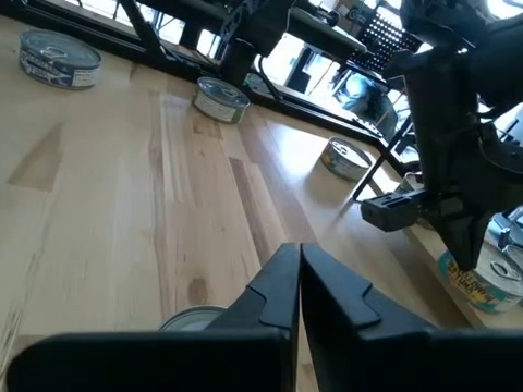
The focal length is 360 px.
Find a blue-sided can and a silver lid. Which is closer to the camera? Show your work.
Blue-sided can: at (60, 61), depth ~ 39.9 cm
Silver lid: at (217, 88), depth ~ 56.0 cm
Depths: 39.9 < 56.0
Closer to the camera: blue-sided can
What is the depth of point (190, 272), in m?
0.289
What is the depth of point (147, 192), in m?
0.342
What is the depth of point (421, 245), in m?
0.426
